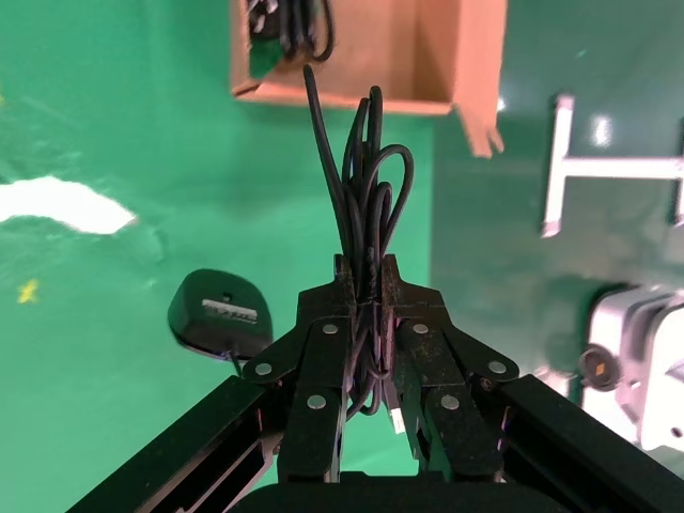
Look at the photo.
Measured from the camera, the farther of pixel (11,226) and the box at (413,55) is the box at (413,55).
Measured from the camera, the farther of pixel (475,461) and pixel (35,72) is pixel (35,72).
Measured from the camera, the farther of pixel (326,397) and pixel (115,457) is pixel (115,457).
Measured from the camera, the farther of pixel (275,424) and pixel (57,391) is pixel (57,391).
A string stretched from pixel (35,72) to pixel (115,457) would measure 275mm.
Pixel (326,397) lies at a distance from the box at (413,55) of about 397mm.
